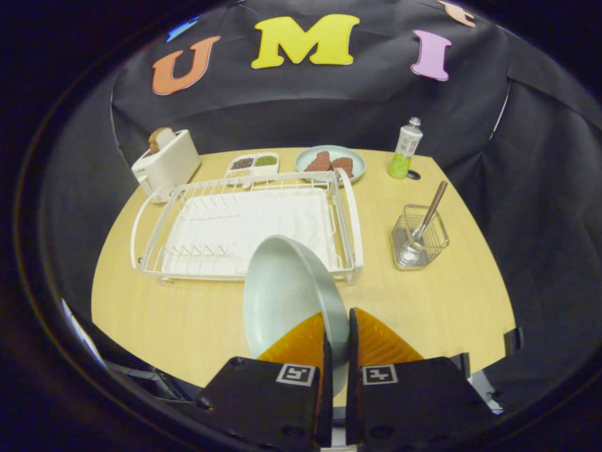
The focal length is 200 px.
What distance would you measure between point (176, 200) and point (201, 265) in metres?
0.307

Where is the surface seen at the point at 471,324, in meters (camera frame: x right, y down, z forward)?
(0.310, 0.219, 0.232)

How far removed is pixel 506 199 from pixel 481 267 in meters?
0.567

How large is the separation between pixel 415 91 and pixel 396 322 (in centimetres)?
83.5

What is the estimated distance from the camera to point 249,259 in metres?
0.373

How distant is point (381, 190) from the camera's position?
507 mm

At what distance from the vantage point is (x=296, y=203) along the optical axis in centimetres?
46.3

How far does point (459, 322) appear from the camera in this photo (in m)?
0.243

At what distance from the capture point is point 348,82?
513mm

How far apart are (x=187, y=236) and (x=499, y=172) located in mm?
1185

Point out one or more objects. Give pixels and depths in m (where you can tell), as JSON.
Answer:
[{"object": "white wire dish rack", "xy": [237, 226]}, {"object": "metal spoon", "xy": [429, 216], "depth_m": 0.300}, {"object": "pale green round plate", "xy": [287, 295], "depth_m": 0.216}, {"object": "wooden bench", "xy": [187, 327], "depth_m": 0.280}, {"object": "small wire basket", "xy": [419, 242]}]

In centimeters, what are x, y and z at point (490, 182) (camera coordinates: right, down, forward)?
(86.2, -25.1, 61.1)

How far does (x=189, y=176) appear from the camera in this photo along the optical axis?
22.13 inches

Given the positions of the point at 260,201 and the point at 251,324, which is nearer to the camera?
the point at 251,324

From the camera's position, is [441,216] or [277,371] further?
[441,216]

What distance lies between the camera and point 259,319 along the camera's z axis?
0.232 meters

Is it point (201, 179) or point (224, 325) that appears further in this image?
point (201, 179)

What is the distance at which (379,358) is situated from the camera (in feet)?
0.233
